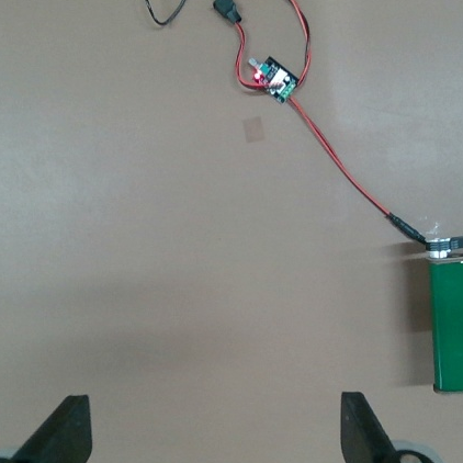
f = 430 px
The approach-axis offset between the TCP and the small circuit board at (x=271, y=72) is 37.6 cm.
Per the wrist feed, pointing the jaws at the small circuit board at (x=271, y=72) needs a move up.
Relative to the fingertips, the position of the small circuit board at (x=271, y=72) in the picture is higher.
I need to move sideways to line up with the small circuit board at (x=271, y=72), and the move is 4.2 cm to the right.
